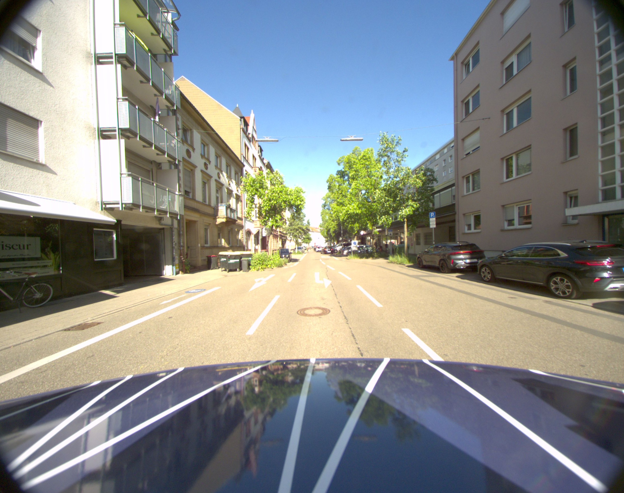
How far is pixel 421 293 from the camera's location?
7.48 meters

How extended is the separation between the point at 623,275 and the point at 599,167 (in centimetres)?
642

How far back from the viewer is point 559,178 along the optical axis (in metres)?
9.73

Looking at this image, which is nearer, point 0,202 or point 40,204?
point 0,202

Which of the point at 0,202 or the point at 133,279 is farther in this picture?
the point at 133,279

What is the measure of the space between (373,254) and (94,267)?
2241 cm

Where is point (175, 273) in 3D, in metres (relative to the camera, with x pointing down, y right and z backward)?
(1.40, -8.00, -12.72)

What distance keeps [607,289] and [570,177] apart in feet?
23.2

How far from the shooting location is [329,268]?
16.2 metres

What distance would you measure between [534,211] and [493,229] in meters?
2.56

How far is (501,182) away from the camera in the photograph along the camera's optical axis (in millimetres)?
12819

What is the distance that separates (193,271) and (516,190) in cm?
1959

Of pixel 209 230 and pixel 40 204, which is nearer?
pixel 40 204

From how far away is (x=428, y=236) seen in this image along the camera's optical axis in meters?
26.4

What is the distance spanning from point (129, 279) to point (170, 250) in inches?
102

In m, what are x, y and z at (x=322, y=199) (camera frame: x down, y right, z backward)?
(-14.64, 2.68, -64.88)

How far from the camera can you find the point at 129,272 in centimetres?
1243

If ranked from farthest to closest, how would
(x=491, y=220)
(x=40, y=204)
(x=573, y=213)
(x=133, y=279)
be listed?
(x=491, y=220)
(x=133, y=279)
(x=573, y=213)
(x=40, y=204)

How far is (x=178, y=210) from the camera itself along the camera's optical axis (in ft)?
36.4

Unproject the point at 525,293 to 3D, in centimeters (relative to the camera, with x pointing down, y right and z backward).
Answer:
(144, 696, -718)

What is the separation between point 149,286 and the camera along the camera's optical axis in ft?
32.8

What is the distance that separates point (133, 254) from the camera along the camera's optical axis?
12.4 meters

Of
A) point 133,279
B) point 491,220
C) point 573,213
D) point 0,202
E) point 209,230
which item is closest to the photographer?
point 0,202
